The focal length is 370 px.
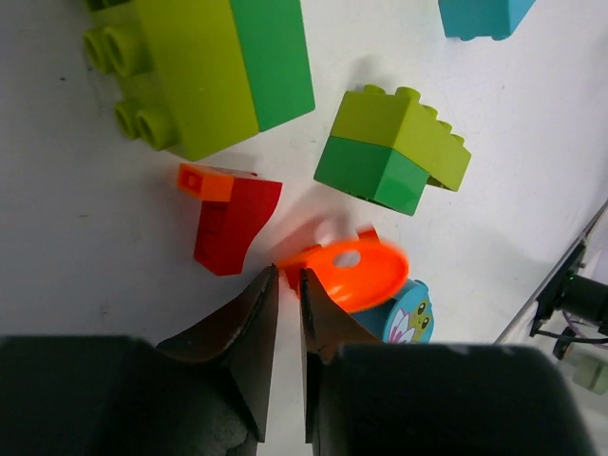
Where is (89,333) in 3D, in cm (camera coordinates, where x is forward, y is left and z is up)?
(11.0, 6.4, -3.1)

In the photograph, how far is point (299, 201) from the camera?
0.499 feet

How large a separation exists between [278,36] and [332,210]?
9.1 centimetres

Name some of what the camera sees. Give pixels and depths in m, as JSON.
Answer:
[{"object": "orange disc-shaped lego", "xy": [356, 271], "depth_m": 0.163}]

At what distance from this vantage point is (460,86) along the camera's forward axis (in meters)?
0.207

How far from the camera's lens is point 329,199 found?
0.535ft

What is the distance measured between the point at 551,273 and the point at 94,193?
0.639 meters

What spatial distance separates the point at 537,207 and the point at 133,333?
0.411m

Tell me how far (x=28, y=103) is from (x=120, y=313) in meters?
0.063

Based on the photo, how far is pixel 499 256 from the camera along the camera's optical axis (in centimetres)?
35.7

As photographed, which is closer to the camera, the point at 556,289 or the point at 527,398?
the point at 527,398

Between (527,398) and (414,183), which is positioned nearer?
(527,398)

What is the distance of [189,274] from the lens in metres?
0.127

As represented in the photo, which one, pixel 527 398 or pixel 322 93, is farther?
pixel 322 93

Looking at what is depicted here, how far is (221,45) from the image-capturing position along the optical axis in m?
0.077

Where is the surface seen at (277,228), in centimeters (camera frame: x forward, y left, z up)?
(14.9, 1.0, 0.1)

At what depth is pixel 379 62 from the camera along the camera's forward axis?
0.157 m

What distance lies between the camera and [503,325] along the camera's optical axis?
18.30 inches
